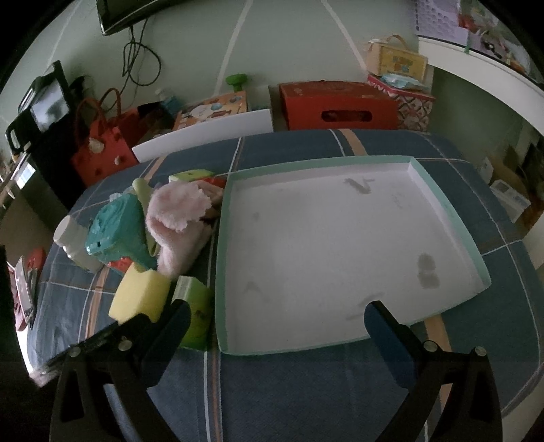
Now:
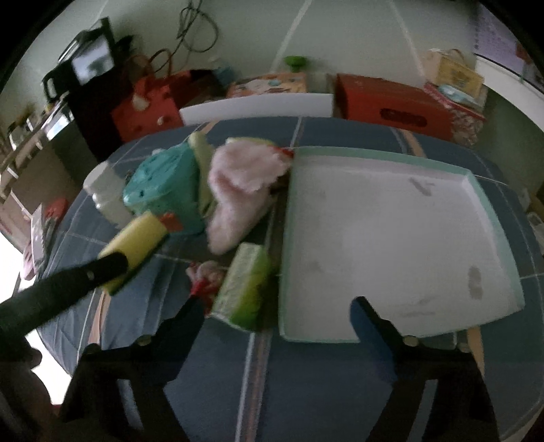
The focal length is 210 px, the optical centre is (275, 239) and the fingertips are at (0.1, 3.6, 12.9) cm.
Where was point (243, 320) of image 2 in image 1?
[191, 344]
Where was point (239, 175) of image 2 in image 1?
[169, 217]
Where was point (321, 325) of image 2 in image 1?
[261, 338]
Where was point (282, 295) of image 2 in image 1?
[217, 318]
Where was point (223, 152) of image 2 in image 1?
[156, 197]
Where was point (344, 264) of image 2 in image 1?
[279, 279]
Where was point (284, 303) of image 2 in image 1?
[220, 325]
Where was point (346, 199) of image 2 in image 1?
[278, 216]
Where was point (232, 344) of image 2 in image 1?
[191, 364]
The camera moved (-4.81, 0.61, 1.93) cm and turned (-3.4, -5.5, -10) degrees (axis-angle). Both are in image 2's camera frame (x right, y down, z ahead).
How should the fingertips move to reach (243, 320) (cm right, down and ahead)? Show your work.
Same point in image 1: (191, 344)
Lens distortion: too large to triangulate
Depth by eye: about 14.5 cm
Right of the camera: about -2.3 cm
Down from the camera: about 6.0 cm
Offset = (right, down, depth) - fingertips = (-2.3, 6.0, 14.5) - (0.1, 3.6, 12.9) = (-2.4, 2.4, 1.6) cm
Is that point where the fingertips would close? no
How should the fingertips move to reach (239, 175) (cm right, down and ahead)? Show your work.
Same point in image 1: (169, 217)
Lens distortion: too large to triangulate
Depth by eye: about 16.9 cm
Right of the camera: about -3.0 cm
Down from the camera: about -5.4 cm
Offset = (right, down, depth) - fingertips = (-3.0, -5.4, 16.9) - (0.1, 3.6, 12.9) = (-3.1, -9.0, 4.0) cm
Is that point where the fingertips would close? no
